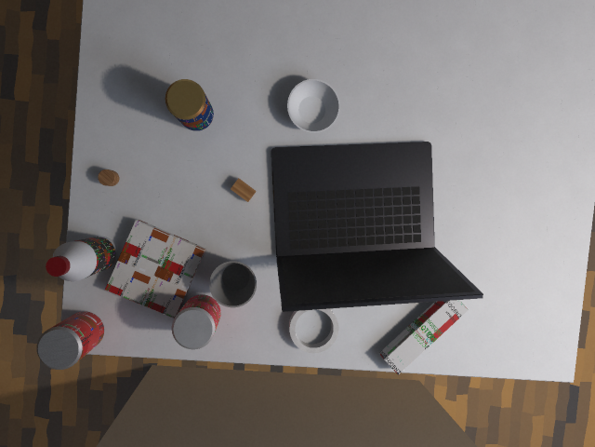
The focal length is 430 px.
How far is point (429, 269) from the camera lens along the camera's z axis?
76.7 cm

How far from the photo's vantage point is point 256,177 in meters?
0.840

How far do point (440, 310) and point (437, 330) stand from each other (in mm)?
39

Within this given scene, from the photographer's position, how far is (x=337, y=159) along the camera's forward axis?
84.0 centimetres

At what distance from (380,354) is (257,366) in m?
0.958

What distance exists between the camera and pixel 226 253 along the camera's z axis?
2.765ft

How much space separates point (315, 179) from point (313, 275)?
196 millimetres

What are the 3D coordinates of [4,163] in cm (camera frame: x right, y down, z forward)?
(-109.6, -22.4, 160.0)

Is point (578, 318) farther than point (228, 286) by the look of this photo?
Yes

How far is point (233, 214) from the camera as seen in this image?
84.0cm

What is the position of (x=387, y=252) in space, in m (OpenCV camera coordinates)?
(0.176, 0.058, 0.842)

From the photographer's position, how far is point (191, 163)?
829 mm

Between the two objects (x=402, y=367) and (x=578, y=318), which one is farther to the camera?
(x=578, y=318)

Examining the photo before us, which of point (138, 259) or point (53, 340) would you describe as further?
point (138, 259)

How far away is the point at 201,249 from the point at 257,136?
0.243 m

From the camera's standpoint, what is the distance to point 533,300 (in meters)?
0.898

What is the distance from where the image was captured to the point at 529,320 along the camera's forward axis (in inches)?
35.43
